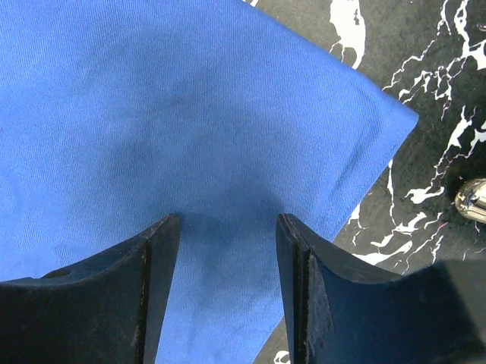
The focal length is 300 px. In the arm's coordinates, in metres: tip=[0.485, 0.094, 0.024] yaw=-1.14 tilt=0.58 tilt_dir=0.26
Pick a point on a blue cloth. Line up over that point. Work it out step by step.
Blue cloth: at (146, 110)
Going straight down, the gripper lands at: (226, 215)
Error right in the image ≈ -0.034 m
Error up in the image ≈ 0.052 m
Image right, in the arm's axes = (cos(yaw), sin(yaw)) = (cos(-1.14), sin(-1.14)) = (0.418, -0.909)
Image up, in the arm's axes = (-sin(yaw), cos(yaw)) = (0.909, 0.418)
Move = error right × image right + error up × image up = -0.034 × (0.418, -0.909) + 0.052 × (0.909, 0.418) = (0.033, 0.053) m
Target = tip + move = (0.485, 0.094) + (0.033, 0.053) = (0.518, 0.147) m
Distance to move = √(0.033² + 0.053²) = 0.062 m
Lined up already (within 0.02 m)? 0.062 ≥ 0.02, so no
